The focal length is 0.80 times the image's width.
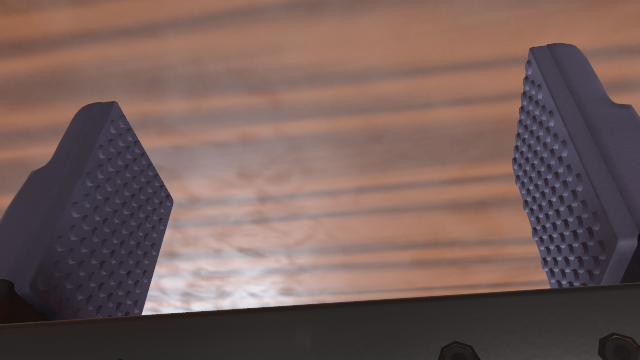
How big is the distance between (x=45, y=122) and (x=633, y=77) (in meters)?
0.401

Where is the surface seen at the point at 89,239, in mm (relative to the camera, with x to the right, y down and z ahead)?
(-48, 12, 108)

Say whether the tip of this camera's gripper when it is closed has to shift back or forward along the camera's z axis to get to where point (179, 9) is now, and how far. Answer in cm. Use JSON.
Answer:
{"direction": "forward", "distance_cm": 17.4}

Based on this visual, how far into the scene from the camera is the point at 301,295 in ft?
1.766

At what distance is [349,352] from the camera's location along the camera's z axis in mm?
63

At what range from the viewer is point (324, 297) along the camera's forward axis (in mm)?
540

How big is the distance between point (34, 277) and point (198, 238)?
0.385 meters

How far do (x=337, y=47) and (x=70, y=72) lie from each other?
17.6 cm

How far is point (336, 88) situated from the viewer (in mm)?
344

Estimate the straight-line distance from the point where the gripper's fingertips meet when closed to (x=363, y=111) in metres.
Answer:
0.231

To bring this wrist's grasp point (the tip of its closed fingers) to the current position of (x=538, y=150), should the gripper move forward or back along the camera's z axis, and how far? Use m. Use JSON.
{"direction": "back", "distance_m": 0.020}

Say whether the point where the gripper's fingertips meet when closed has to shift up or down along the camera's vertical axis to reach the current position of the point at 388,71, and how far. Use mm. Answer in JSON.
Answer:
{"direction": "up", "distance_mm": 59}

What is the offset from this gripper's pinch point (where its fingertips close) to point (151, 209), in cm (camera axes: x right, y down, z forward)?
(-4.6, 1.9, 0.5)

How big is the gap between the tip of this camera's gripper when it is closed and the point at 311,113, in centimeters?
23.2

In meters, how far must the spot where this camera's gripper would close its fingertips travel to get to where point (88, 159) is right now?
0.055

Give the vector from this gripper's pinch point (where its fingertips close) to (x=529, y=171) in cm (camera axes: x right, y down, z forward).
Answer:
(4.6, 0.9, -1.3)

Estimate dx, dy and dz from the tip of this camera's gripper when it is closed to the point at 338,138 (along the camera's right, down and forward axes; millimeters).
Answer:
(12, -19, 246)

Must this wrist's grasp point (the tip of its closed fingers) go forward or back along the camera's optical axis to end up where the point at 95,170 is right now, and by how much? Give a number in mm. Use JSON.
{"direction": "back", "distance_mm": 19}

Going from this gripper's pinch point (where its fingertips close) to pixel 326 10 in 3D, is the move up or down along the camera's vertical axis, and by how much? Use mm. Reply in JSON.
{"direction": "up", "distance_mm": 88}

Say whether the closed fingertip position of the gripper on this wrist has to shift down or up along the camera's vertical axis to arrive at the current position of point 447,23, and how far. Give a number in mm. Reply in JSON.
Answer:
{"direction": "up", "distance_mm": 82}
